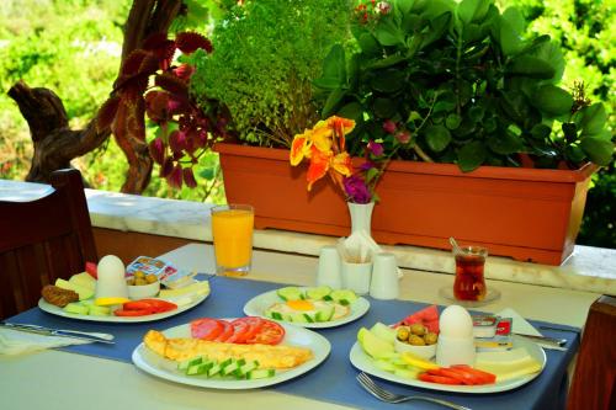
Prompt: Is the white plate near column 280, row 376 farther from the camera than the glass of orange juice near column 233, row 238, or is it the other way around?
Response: The glass of orange juice.

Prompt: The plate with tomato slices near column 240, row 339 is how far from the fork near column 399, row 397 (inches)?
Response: Roughly 10.4 inches.

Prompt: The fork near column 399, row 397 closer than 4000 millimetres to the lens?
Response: Yes.

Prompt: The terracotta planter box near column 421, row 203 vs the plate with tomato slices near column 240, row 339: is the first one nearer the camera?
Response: No.

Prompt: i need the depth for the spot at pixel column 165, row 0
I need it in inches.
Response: Roughly 114.5 inches.

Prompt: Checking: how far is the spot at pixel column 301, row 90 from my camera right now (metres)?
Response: Roughly 2.403 metres.

